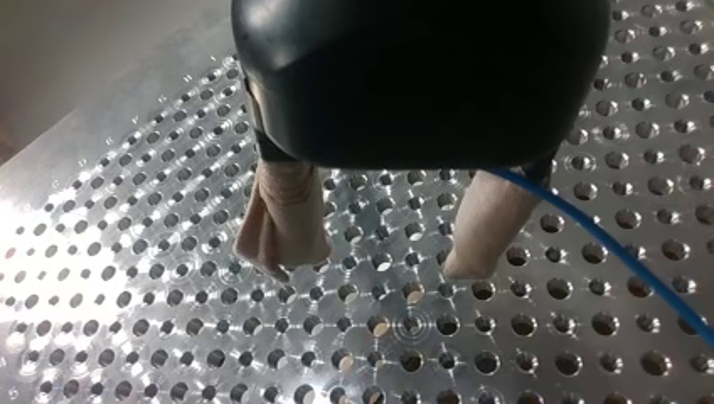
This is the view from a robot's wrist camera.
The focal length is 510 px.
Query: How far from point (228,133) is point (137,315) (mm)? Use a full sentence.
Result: Measured point to point, point (137,315) and point (228,133) are 107 millimetres apart.
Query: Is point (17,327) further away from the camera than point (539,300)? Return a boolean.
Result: True
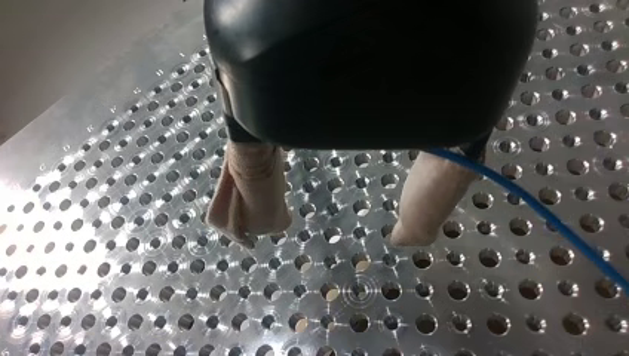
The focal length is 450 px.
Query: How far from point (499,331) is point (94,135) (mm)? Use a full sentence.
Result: Measured point to point, point (94,135) and point (499,331) are 269 millimetres apart.
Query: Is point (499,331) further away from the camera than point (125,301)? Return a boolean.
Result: False
